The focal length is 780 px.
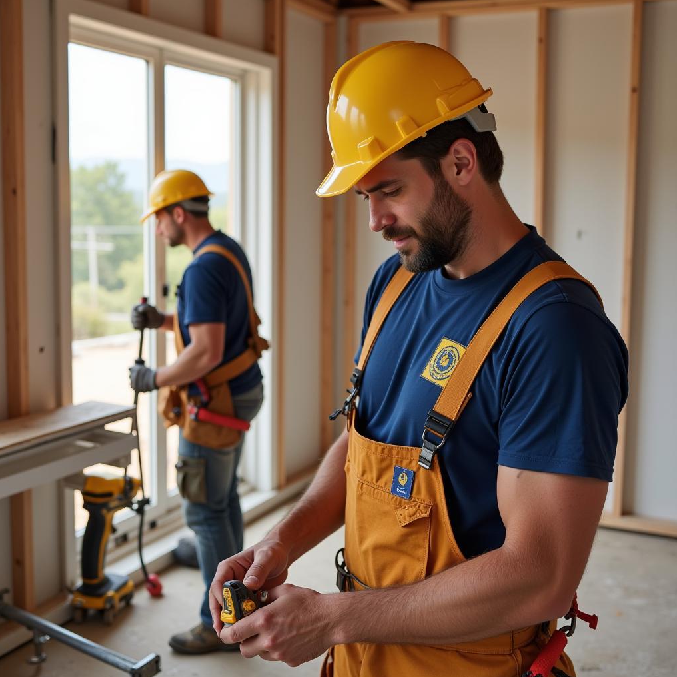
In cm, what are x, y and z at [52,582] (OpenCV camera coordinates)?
(-120, 102, 328)

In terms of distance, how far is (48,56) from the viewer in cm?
301

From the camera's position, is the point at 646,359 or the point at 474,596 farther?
the point at 646,359

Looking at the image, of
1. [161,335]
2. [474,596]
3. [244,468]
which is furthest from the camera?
[244,468]

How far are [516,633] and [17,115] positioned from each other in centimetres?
254

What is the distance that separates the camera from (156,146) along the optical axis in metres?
3.86

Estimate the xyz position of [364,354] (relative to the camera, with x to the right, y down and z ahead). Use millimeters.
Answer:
(49, 30, 1509)

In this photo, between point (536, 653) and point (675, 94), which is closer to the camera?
point (536, 653)

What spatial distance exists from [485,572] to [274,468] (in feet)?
12.1

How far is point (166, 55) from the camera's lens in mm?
3912

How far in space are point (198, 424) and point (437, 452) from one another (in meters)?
2.05

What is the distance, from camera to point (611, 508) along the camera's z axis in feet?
15.0

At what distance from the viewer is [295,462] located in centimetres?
507

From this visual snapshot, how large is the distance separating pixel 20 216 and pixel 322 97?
8.56 feet

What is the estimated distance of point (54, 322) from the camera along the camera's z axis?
3165mm

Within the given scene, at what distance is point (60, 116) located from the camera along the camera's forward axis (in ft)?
10.0

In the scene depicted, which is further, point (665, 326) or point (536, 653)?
point (665, 326)

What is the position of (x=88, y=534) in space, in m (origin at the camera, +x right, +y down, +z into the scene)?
(-1.03, 0.81, 3.22)

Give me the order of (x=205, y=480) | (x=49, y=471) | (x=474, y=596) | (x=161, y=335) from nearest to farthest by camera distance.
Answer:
(x=474, y=596) → (x=49, y=471) → (x=205, y=480) → (x=161, y=335)

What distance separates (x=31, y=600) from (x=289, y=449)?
6.93 feet

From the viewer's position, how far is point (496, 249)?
1334 millimetres

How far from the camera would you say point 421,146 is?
129 cm

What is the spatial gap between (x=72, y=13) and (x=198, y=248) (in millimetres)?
1032
